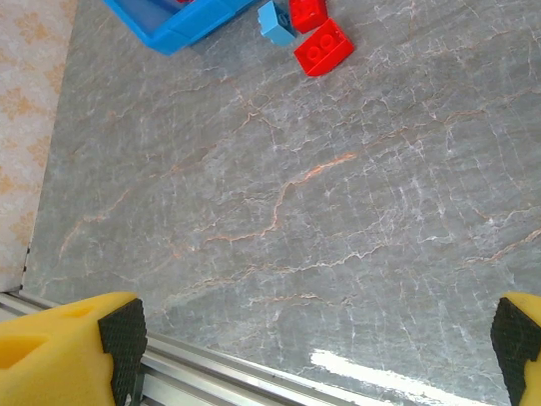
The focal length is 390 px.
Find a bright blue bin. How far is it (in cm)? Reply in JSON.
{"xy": [167, 25], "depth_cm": 43.3}
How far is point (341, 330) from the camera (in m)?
0.320
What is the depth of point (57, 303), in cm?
55.2
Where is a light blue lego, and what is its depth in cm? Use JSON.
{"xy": [277, 28], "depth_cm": 38.3}
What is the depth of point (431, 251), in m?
0.294
